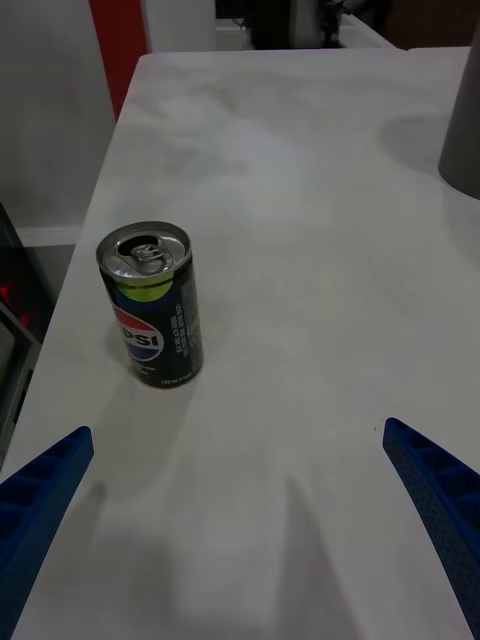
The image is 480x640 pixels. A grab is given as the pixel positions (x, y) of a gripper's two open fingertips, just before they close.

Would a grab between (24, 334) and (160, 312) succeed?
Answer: No

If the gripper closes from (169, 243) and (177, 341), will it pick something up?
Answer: Yes

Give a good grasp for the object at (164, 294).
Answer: [[88, 299], [212, 278]]

